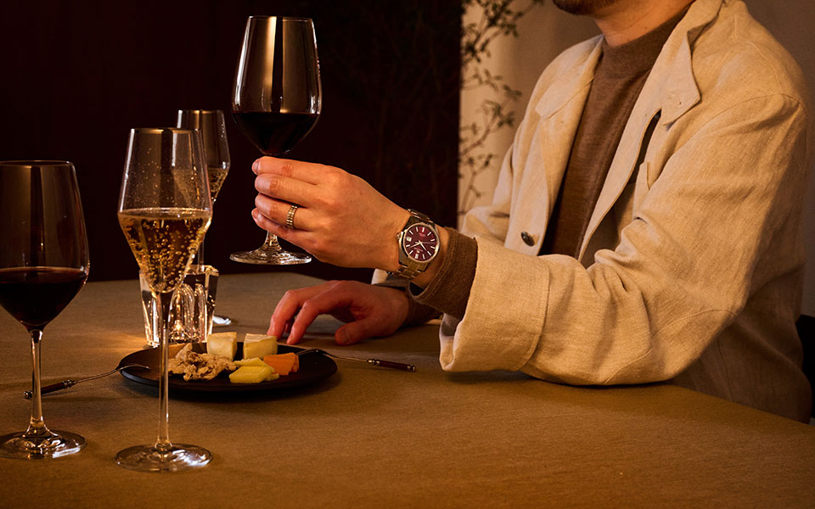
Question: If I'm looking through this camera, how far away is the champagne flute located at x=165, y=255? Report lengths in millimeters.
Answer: 952 millimetres

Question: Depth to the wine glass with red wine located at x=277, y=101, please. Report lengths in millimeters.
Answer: 1185 millimetres

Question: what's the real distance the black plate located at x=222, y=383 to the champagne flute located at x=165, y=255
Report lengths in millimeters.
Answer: 195 millimetres

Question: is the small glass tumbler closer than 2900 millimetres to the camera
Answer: Yes

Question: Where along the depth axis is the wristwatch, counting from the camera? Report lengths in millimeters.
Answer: 1198 millimetres

